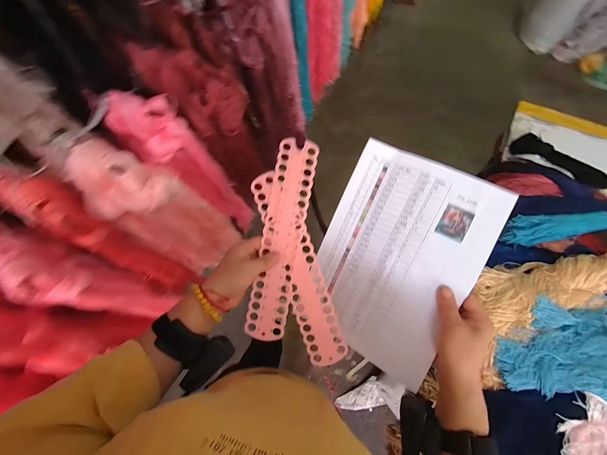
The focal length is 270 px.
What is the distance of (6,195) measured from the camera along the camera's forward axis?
1.269 ft

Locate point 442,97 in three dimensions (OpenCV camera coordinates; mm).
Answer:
(953, -894, 1849)

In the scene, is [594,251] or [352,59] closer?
[594,251]

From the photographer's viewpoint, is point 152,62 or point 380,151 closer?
point 380,151

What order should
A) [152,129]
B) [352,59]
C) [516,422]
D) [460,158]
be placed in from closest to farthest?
1. [152,129]
2. [516,422]
3. [352,59]
4. [460,158]

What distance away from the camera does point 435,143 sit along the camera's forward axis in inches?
77.07

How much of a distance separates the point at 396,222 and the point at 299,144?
17.9 cm

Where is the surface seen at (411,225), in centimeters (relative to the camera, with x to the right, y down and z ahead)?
(15.1, -0.2, 37.6)

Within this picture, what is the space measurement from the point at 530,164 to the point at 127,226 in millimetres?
1006

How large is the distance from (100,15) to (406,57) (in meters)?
2.209

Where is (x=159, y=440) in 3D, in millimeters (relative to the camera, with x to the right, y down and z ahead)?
(-114, 170, 213)

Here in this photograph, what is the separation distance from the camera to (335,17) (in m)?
0.875

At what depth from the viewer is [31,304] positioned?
387mm

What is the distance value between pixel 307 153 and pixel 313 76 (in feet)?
2.248

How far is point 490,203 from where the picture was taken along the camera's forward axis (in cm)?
35.1

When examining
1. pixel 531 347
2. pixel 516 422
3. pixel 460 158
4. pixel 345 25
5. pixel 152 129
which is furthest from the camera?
pixel 460 158

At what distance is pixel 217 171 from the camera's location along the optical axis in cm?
58.4

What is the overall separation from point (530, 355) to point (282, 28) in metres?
0.854

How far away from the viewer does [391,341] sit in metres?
0.396

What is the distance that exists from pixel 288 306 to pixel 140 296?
0.384 m

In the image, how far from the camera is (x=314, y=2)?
74.6 cm

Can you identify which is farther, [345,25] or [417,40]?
[417,40]

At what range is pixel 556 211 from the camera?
65.5cm
